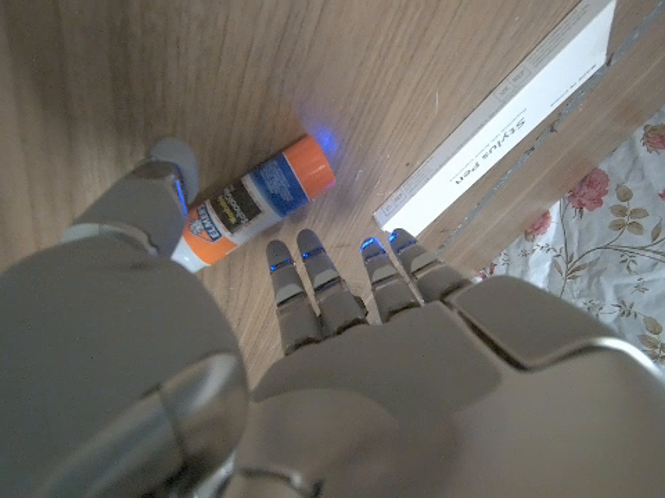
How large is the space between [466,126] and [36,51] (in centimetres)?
21.9

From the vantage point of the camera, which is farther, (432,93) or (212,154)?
(432,93)

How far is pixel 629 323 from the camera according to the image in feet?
1.45

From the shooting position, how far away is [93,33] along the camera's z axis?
99mm

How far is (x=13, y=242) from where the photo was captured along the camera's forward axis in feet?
0.45

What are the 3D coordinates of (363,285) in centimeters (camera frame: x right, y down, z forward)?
(3.7, 4.0, 36.2)

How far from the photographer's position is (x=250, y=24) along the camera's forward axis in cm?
11.6

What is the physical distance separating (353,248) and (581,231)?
43.4 cm

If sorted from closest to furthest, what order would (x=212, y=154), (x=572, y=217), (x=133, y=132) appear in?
(x=133, y=132) < (x=212, y=154) < (x=572, y=217)

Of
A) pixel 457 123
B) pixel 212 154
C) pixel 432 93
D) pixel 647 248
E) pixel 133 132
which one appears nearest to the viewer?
pixel 133 132

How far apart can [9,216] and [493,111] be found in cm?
25.9

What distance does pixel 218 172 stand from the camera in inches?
6.16

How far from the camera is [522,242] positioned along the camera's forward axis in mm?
558

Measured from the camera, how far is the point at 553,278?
1.732 ft

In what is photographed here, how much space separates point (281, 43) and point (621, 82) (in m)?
0.35

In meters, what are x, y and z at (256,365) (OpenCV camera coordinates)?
(-0.096, 0.139, 0.399)

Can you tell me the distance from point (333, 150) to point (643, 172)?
495mm

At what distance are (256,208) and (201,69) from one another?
0.06 m

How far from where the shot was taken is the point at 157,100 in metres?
0.12

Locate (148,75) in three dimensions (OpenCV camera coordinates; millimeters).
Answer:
(-65, -56, 114)

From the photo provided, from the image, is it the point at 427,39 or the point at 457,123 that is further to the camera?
the point at 457,123

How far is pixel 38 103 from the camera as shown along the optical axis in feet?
0.35

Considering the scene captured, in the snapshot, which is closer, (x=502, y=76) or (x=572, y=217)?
(x=502, y=76)
